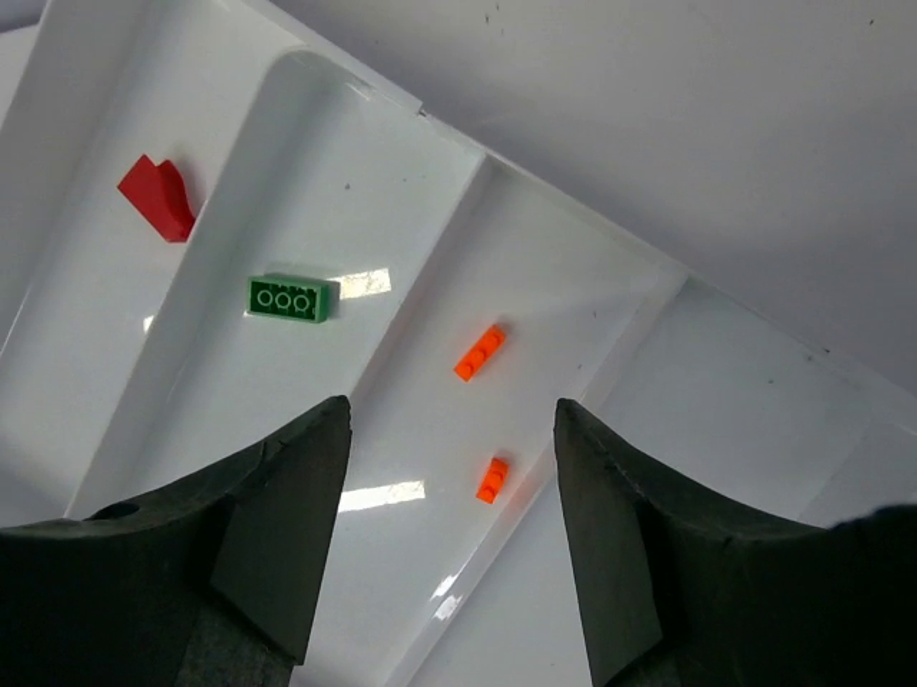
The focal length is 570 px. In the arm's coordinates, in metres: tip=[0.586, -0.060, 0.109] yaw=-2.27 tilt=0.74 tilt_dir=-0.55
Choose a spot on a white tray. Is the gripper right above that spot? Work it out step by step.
White tray: pixel (573, 329)
Where the gripper would land: (486, 356)
Error right in the image ≈ 0.035 m
Error up in the image ≈ 0.011 m
Image right, in the arm's axes = (cos(yaw), sin(yaw)) = (cos(-2.27), sin(-2.27)) = (-0.644, -0.765)
Image up, in the arm's axes = (-sin(yaw), cos(yaw)) = (0.765, -0.644)
Move = error right * image right + error up * image up = 0.035 * (-0.644, -0.765) + 0.011 * (0.765, -0.644) = (-0.014, -0.034) m
New position = tip + move = (0.586, -0.060) + (-0.014, -0.034) = (0.572, -0.094) m
Length of the move = sqrt((-0.014)^2 + (-0.034)^2) = 0.037 m
Lined up (within 0.02 m)? 0.037 >= 0.02, so no
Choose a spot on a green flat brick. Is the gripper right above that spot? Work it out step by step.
Green flat brick: pixel (290, 299)
Where the gripper would land: (486, 356)
Error right in the image ≈ -0.081 m
Error up in the image ≈ 0.023 m
Image right, in the arm's axes = (cos(yaw), sin(yaw)) = (cos(-2.27), sin(-2.27)) = (-0.644, -0.765)
Image up, in the arm's axes = (-sin(yaw), cos(yaw)) = (0.765, -0.644)
Move = error right * image right + error up * image up = -0.081 * (-0.644, -0.765) + 0.023 * (0.765, -0.644) = (0.070, 0.047) m
New position = tip + move = (0.586, -0.060) + (0.070, 0.047) = (0.656, -0.013) m
Length of the move = sqrt(0.070^2 + 0.047^2) = 0.084 m
Lined up (within 0.02 m)? 0.084 >= 0.02, so no
